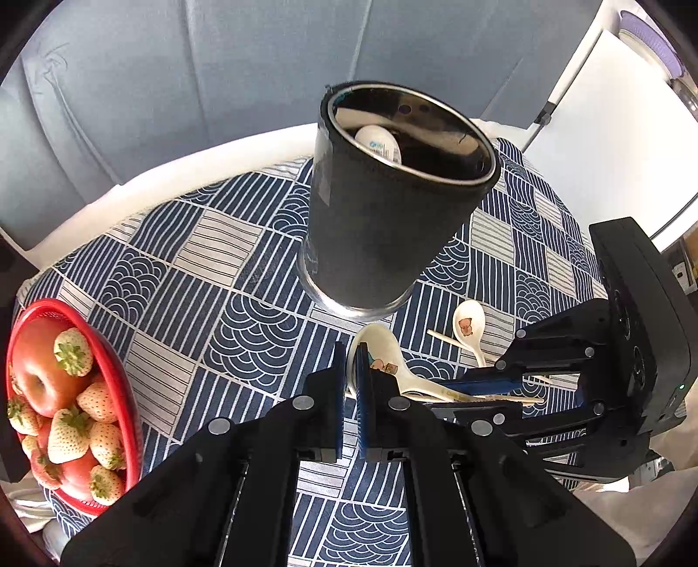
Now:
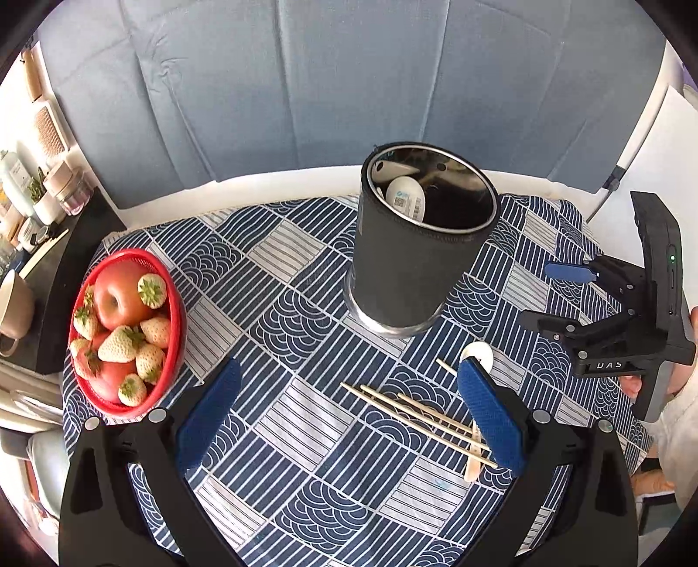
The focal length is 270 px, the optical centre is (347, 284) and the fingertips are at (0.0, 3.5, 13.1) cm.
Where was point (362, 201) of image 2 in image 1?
[329, 156]
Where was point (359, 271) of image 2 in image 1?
[320, 249]
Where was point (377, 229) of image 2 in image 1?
[358, 190]
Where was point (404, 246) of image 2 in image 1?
[397, 203]
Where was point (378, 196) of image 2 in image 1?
[355, 144]
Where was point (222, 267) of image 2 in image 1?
[148, 288]
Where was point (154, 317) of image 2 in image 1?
[88, 385]
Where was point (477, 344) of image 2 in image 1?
[467, 303]
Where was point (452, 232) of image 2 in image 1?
[459, 184]
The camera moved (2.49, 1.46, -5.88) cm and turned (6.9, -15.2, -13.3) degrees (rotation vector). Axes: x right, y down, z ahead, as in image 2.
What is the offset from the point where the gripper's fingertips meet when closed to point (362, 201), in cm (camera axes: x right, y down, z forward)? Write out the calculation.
Same point in image 1: (329, 156)
Lens distortion: small
Corrected for the turn = (329, 156) rotated by (-6.9, 15.2, 13.3) degrees = (426, 198)
Disparity in x = 426 - 362 = 64 px
Pixels from centre = 426 - 347 = 79 px
Depth = (focal length × move right - pixels from centre × move ahead) / disparity = (270 × 2.49 - 79 × (-5.88)) / 64 = (672.3 - (-464.52)) / 64 = 1136.82 / 64 = 17.8 cm
Right of the camera = (x - centre x) × depth / focal length = (362 - 347) × 17.8 / 270 = 1.0 cm
Down from the camera = (y - centre y) × depth / focal length = (201 - 284) × 17.8 / 270 = -5.5 cm
Offset = (right, down, depth) - fingertips = (1.0, -5.5, 17.8) - (0.0, 3.5, 13.1) = (1.0, -9.0, 4.7) cm
If I closed now, would that point be between the fingertips? no
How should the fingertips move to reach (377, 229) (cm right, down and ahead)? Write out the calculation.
Same point in image 1: (358, 190)
Lens distortion: small
Corrected for the turn = (358, 190) rotated by (-6.9, 15.2, 13.3) degrees = (449, 234)
Disparity in x = 449 - 377 = 72 px
Pixels from centre = 449 - 347 = 102 px
Depth = (focal length × move right - pixels from centre × move ahead) / disparity = (270 × 2.49 - 102 × (-5.88)) / 72 = (672.3 - (-599.76)) / 72 = 1272.06 / 72 = 17.7 cm
Right of the camera = (x - centre x) × depth / focal length = (377 - 347) × 17.7 / 270 = 2.0 cm
Down from the camera = (y - centre y) × depth / focal length = (229 - 284) × 17.7 / 270 = -3.6 cm
Offset = (right, down, depth) - fingertips = (2.0, -3.6, 17.7) - (0.0, 3.5, 13.1) = (2.0, -7.1, 4.6) cm
If I closed now, would that point be between the fingertips? no
